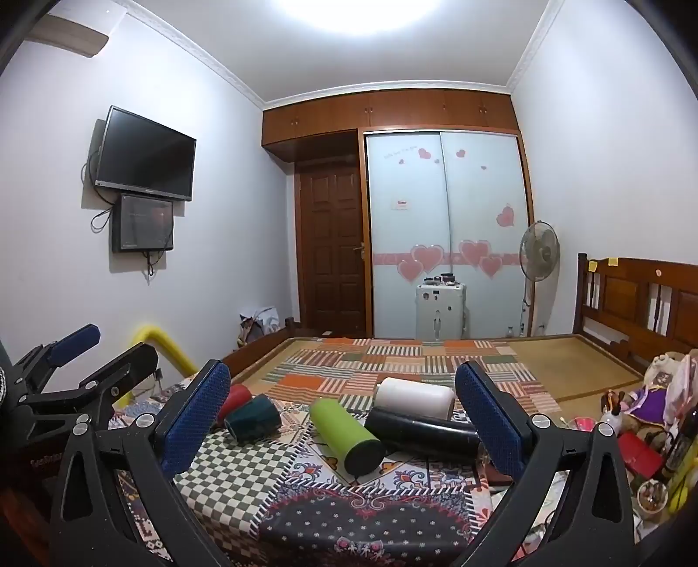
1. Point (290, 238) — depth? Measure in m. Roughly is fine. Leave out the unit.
3.13
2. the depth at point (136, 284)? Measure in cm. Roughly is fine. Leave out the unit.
114
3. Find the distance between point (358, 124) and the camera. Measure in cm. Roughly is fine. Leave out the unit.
216
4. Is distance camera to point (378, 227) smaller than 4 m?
yes
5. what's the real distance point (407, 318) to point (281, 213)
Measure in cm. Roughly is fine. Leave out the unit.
181
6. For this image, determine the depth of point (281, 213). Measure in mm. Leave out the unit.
2953
